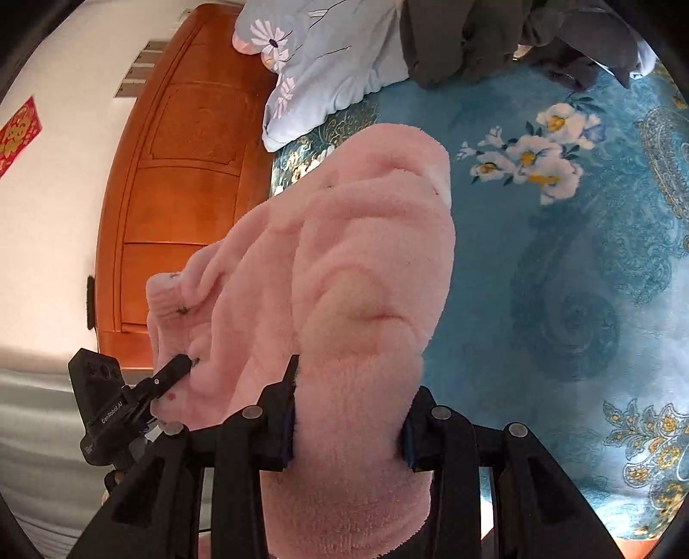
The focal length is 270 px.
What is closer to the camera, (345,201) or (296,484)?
(296,484)

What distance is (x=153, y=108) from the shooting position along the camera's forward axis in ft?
1.997

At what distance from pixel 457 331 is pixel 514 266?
0.120 meters

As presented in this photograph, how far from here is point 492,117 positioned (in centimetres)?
27.7

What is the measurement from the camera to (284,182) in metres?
0.798

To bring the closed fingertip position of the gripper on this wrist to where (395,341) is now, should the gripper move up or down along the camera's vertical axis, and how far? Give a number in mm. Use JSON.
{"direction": "up", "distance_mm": 21}

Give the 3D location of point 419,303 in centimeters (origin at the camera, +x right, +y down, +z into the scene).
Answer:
(2.7, 0.3, 9.2)

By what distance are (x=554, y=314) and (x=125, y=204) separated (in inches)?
43.66

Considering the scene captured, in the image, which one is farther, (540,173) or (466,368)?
(466,368)

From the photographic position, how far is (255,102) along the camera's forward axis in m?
0.815

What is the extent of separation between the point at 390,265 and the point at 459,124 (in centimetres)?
38.8

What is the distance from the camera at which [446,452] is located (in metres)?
0.056

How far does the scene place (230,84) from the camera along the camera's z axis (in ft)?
2.462

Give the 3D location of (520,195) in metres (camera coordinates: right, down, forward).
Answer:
(0.221, -0.125, 0.259)

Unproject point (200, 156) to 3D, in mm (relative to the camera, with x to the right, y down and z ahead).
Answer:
(-511, -499, 754)

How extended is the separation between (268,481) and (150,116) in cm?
113.7

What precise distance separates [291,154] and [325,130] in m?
0.196

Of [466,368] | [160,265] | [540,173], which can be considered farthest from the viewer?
[160,265]

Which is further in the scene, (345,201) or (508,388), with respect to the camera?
(508,388)

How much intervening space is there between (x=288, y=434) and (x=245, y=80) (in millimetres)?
1242

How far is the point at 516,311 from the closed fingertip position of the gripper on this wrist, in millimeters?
253

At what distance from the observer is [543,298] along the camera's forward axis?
243 millimetres

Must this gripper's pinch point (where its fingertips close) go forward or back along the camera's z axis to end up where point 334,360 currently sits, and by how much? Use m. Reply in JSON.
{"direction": "back", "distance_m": 0.045}

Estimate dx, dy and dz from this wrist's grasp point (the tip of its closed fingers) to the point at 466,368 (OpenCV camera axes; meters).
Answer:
(0.166, 0.063, 0.194)

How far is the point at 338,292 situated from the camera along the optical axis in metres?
0.089

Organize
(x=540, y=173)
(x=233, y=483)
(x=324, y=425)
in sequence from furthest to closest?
(x=540, y=173)
(x=324, y=425)
(x=233, y=483)

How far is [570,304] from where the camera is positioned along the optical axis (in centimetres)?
21.4
